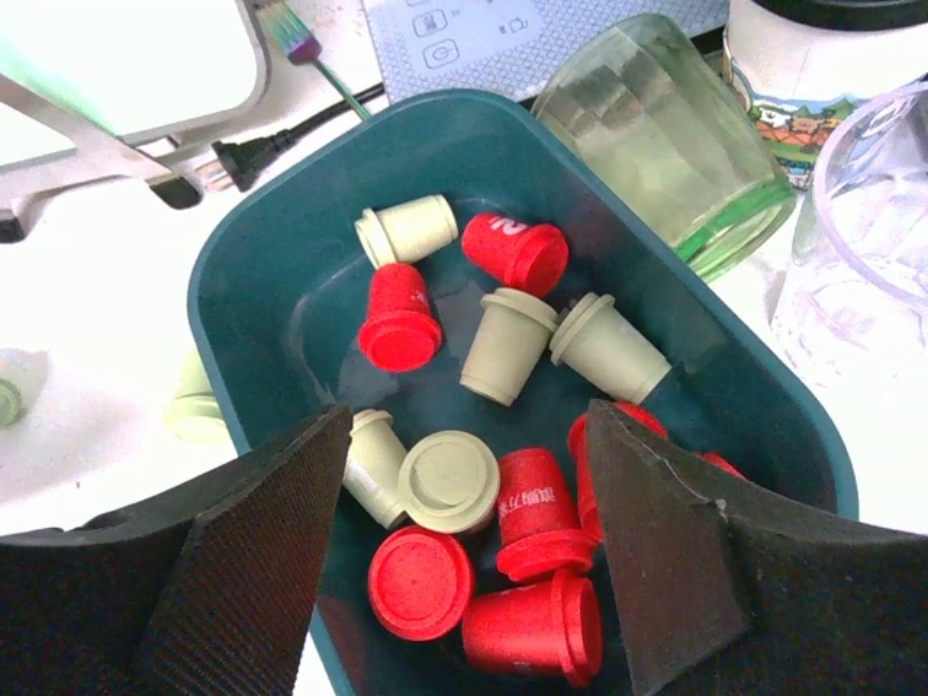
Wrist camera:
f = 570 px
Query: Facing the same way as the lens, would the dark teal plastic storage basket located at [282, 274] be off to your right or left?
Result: Left.
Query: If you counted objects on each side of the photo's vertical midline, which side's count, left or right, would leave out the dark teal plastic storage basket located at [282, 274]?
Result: Right.
